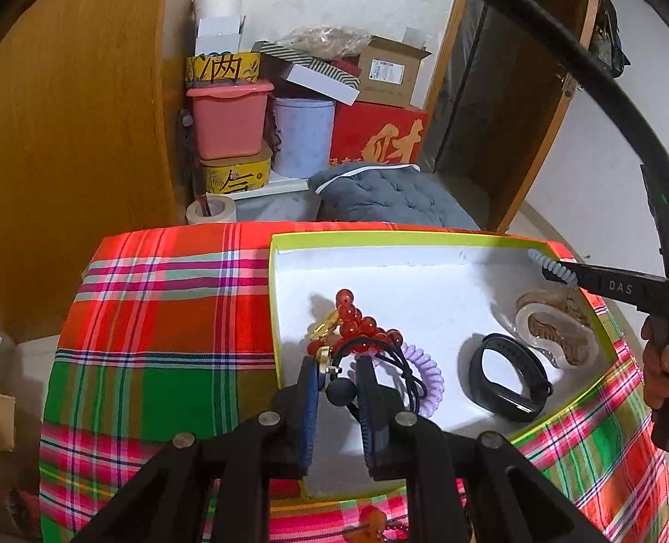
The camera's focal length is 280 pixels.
Query: What distance separates the spot at pixel 353,288 from the spot at pixel 296,531? Measure in cm.
Result: 15.5 centimeters
Query: how far is it the spot at pixel 336,411 to the spot at pixel 243,276
Measure in cm.
Result: 11.2 centimeters
Query: please estimate depth for the spot at pixel 296,531
Measure in cm.
Result: 8.8 centimeters
Query: Tell me the distance between the camera and the spot at pixel 336,411. Measure in cm.
Result: 13.2 centimeters
Query: Need to know the nearer one: the spot at pixel 315,109 or the spot at pixel 333,282.
Result: the spot at pixel 333,282
Query: Depth to the spot at pixel 243,276, please. Measure in cm.
Result: 19.2 centimeters
Query: how far is it the spot at pixel 333,282 to the spot at pixel 407,452
Measure in cm.
Result: 13.8 centimeters
